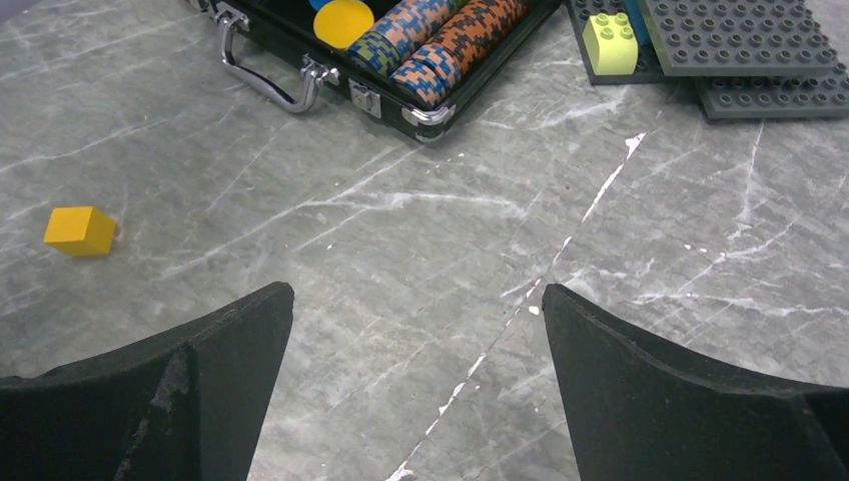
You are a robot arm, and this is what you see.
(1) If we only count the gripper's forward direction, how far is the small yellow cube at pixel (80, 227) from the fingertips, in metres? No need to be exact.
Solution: approximately 0.10 m
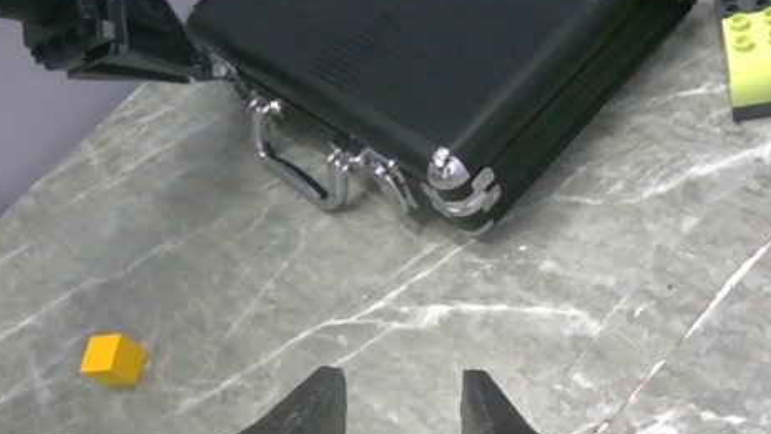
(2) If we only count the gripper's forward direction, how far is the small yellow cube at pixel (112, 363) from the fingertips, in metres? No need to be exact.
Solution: approximately 0.17 m
